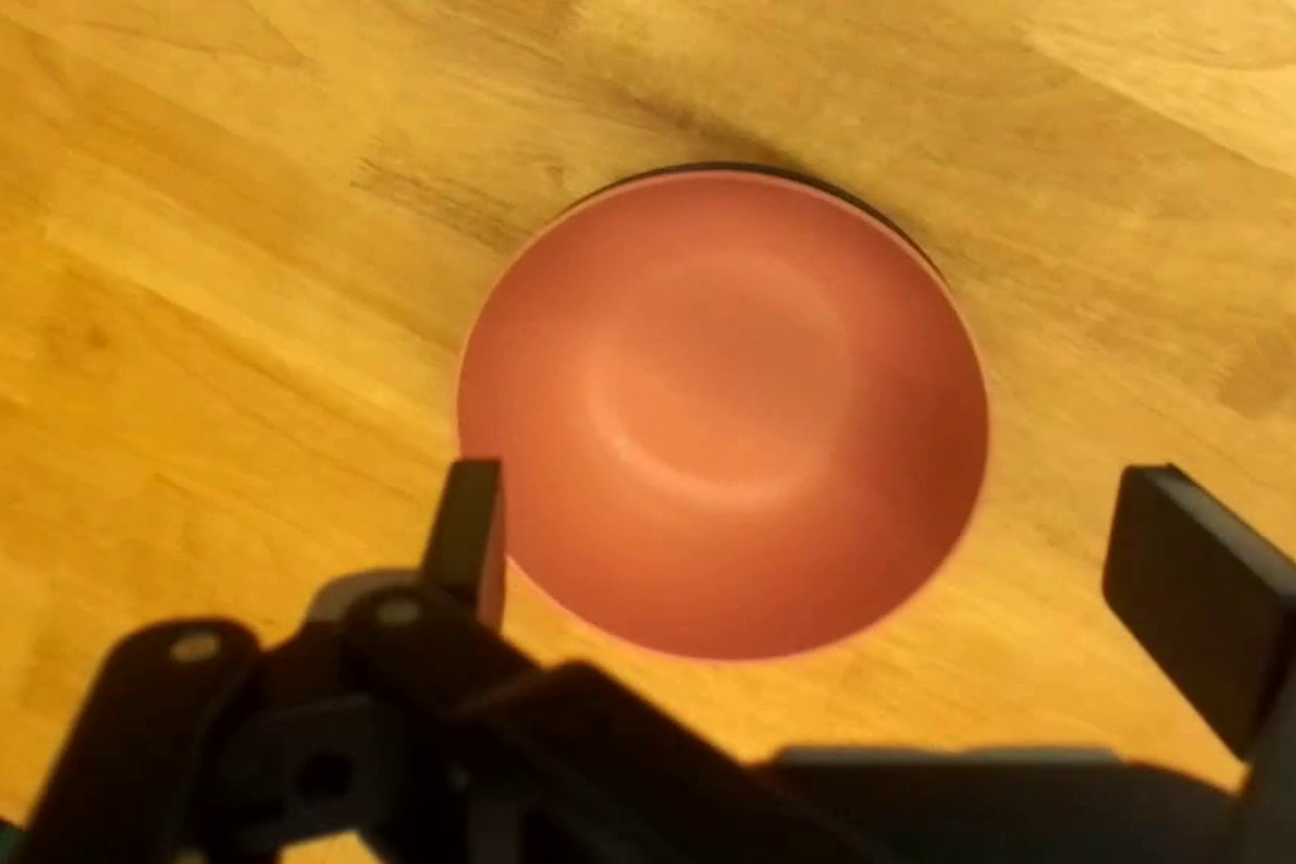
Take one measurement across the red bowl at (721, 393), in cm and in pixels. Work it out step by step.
Physical size ≈ 17.7 cm
Opposite edges: (616, 183), (833, 644)
Apparent size = sqrt((833 - 616)^2 + (644 - 183)^2) = 510 px
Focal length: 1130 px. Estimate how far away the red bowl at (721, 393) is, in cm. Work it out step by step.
Depth = focal length * physical size / apparent size = 1130 * 17.7 / 510 = 39.2 cm
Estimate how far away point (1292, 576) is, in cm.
12.7
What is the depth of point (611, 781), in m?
0.084
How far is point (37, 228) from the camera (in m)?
0.471
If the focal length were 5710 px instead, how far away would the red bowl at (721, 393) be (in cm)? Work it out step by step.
Depth = focal length * physical size / apparent size = 5710 * 17.7 / 510 = 198.2 cm
